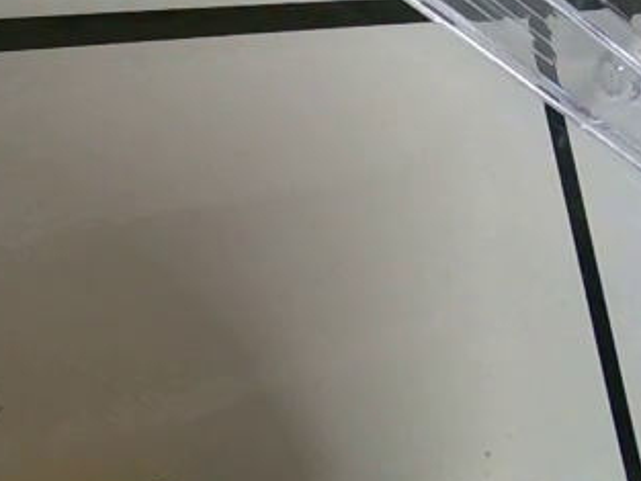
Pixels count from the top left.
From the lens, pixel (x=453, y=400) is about 11.8 centimeters away.
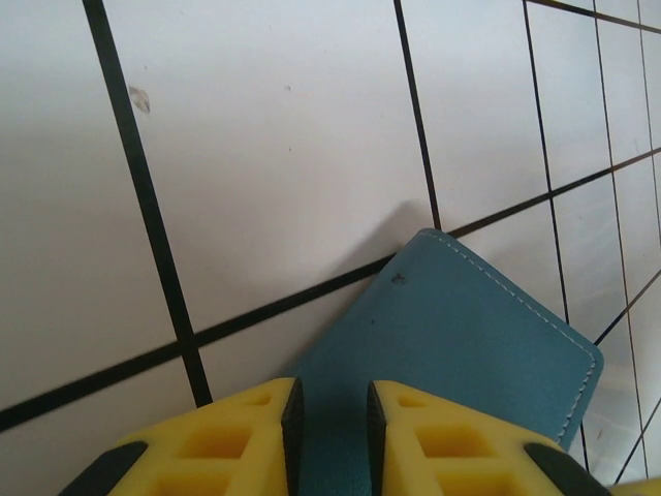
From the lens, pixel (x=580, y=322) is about 23.9 centimeters away.
